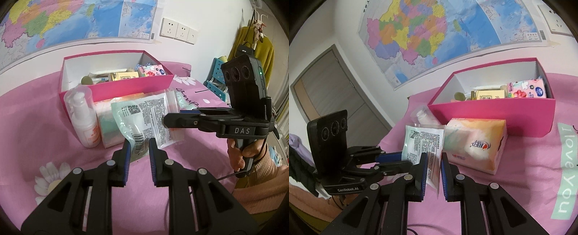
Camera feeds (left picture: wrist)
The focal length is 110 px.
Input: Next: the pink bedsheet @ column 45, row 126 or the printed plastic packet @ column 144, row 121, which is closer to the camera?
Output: The printed plastic packet
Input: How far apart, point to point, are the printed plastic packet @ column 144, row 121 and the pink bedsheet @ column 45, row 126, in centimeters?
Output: 25.2 centimeters
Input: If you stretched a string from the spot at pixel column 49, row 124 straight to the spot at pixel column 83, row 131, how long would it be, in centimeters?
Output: 14.2 centimeters
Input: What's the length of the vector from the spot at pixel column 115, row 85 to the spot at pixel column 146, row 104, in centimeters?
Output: 11.7 centimeters
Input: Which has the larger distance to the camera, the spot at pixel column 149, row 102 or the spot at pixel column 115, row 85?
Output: The spot at pixel column 115, row 85
